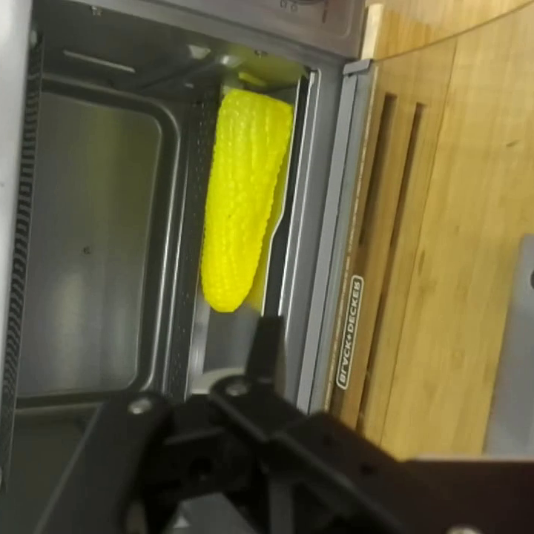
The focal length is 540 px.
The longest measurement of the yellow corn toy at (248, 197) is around 15.8 cm.
